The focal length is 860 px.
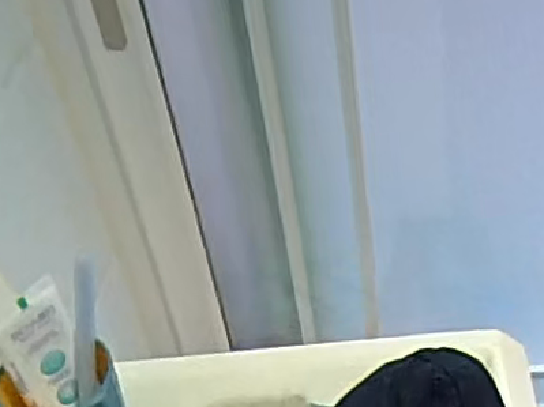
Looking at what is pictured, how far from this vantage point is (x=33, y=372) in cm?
59.0

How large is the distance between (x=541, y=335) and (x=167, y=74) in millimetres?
878

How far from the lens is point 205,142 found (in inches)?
43.17

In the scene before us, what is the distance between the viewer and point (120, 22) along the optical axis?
0.959m

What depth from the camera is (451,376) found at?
1.805 feet

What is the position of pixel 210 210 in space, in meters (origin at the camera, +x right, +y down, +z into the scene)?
(-0.076, 0.011, 1.171)

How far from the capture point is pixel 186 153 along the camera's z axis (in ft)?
3.612

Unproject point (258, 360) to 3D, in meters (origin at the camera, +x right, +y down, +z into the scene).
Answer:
(-0.008, 0.125, 0.687)

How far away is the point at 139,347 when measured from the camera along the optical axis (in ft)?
4.025

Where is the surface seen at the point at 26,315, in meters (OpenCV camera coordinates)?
(-0.150, 0.071, 0.570)

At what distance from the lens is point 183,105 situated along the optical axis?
105.6cm

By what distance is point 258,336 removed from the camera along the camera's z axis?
1309 mm

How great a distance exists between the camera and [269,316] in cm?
129.5
